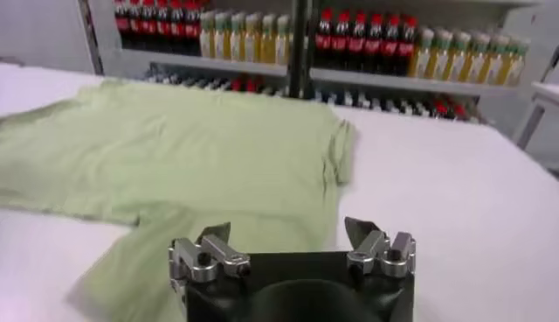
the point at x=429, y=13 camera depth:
4 feet
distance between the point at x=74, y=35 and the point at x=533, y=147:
11 feet
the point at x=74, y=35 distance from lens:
7 feet
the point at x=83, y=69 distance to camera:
7 feet
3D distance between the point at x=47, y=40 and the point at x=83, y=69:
1 foot
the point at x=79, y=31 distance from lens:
7 feet
